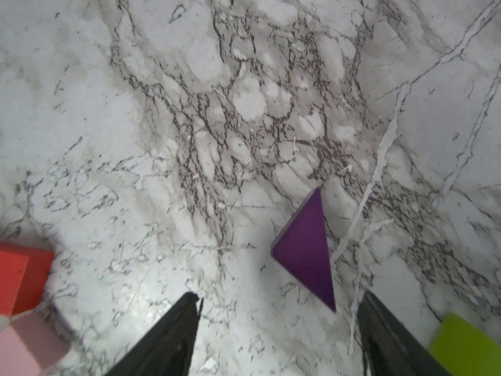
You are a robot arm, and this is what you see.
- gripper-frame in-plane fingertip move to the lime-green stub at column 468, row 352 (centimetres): right by 9.8, down by 4.2
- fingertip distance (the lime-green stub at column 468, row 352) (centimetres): 10.7
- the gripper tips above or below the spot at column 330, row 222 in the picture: below
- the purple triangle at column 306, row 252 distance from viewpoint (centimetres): 12.1
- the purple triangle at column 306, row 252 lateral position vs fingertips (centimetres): right by 1.2
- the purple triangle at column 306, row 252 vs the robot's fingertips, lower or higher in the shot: higher
